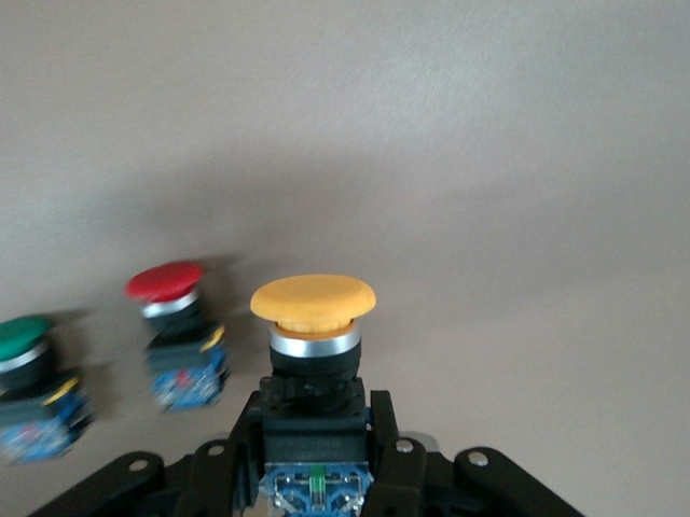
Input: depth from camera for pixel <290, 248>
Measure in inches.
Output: 9.5 in
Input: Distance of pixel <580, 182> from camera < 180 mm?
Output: no
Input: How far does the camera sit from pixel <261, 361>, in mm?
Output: 262 mm
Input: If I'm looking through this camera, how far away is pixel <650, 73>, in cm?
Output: 22.2 cm
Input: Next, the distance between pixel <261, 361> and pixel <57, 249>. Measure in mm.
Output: 135 mm
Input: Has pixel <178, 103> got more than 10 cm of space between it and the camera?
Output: yes
